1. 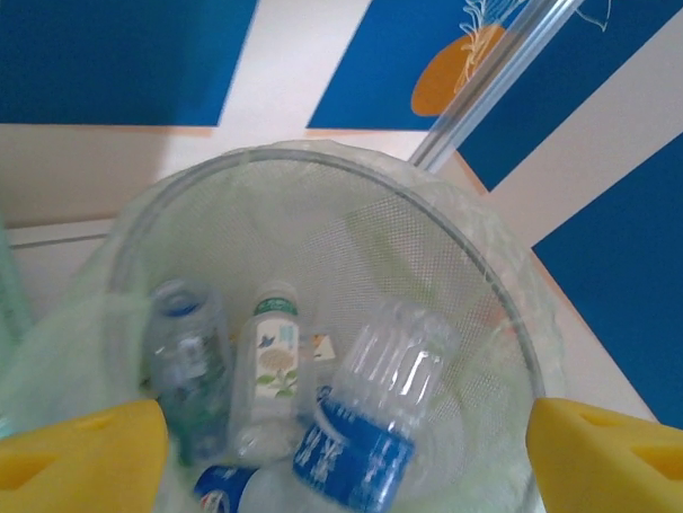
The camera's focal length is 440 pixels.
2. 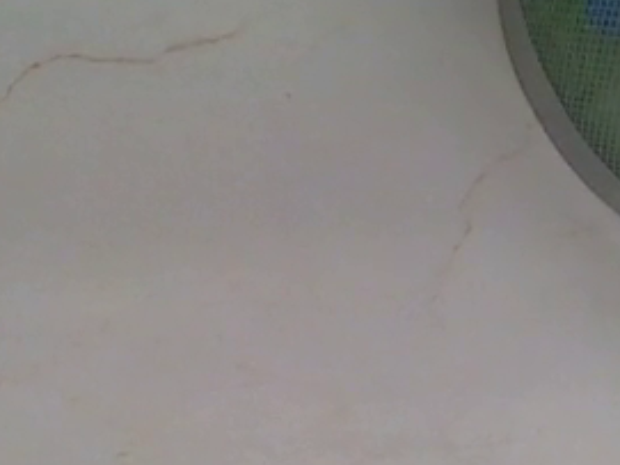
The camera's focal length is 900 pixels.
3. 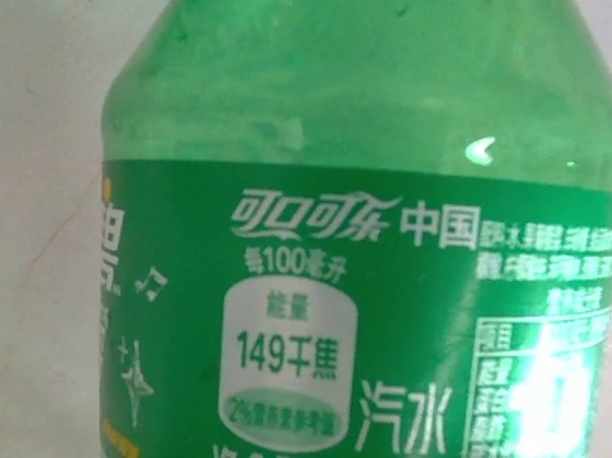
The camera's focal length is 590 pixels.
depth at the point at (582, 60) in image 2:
31 cm.
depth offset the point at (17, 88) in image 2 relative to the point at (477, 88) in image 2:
-5 cm.
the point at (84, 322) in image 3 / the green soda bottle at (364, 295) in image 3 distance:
8 cm.
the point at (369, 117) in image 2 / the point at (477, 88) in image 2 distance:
5 cm.
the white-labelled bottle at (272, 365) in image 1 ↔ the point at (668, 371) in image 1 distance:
54 cm.
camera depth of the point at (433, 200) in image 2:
33 cm.
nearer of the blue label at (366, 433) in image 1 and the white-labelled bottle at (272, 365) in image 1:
The blue label.
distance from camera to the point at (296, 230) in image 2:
31 cm.
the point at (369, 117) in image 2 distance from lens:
33 cm.
